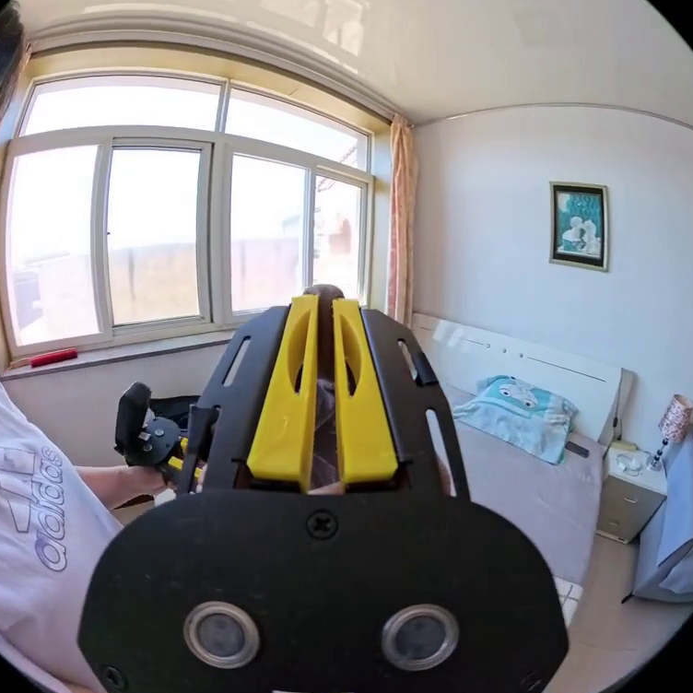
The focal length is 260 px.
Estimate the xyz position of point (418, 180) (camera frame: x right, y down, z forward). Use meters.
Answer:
(0.800, -1.746, 2.347)

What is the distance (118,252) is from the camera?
3.834 ft

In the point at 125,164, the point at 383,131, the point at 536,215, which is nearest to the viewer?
the point at 125,164

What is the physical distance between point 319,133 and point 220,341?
2116mm

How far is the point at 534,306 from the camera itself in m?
1.84

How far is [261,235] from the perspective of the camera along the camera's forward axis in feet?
6.07

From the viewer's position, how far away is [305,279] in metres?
2.19

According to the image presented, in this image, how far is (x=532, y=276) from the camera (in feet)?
5.94

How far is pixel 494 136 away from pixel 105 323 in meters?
3.48

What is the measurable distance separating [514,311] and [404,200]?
1452mm

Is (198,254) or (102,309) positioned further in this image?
(198,254)

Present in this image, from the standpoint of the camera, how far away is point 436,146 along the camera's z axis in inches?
83.07

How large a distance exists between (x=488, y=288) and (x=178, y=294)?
254.0 cm

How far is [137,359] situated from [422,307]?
2541mm

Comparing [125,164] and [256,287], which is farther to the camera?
[256,287]

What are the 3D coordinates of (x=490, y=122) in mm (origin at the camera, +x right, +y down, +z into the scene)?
(1429, -2078, 1650)

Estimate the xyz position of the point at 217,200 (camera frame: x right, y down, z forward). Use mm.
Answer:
(-908, -1029, 1499)

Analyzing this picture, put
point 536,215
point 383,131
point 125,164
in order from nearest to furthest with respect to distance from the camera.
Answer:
point 125,164
point 536,215
point 383,131

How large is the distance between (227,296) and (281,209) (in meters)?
0.86

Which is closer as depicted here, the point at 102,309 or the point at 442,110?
the point at 102,309

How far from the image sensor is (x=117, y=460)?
123.3cm

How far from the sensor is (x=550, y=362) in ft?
5.83

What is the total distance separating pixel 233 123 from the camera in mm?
1401
